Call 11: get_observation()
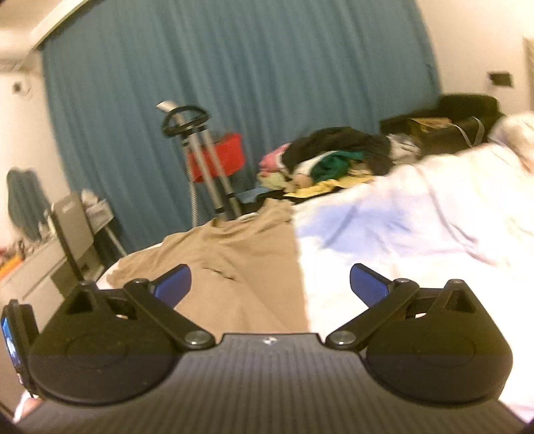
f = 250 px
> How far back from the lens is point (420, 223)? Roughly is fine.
Looks like 43 cm.
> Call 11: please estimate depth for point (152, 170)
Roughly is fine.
That's 160 cm.
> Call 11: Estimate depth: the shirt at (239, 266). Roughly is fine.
Somewhere near 46 cm.
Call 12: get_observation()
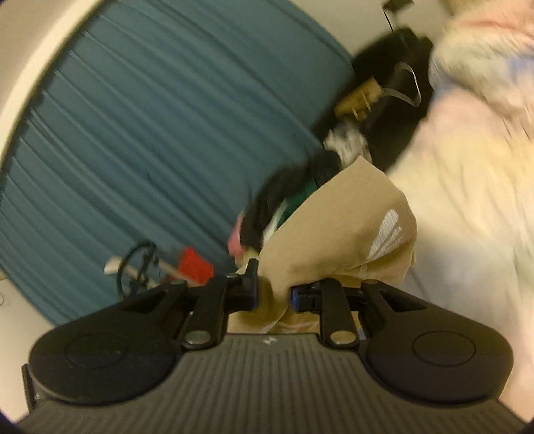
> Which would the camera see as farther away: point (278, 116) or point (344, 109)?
It would be point (278, 116).
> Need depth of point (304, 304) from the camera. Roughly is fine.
9 cm from the camera.
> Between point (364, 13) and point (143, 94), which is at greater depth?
The farther one is point (143, 94).
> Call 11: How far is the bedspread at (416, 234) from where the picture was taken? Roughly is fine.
41 cm or so.
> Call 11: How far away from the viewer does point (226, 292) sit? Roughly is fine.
41 cm from the camera.
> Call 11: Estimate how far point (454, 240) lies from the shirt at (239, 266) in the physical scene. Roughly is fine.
41 cm
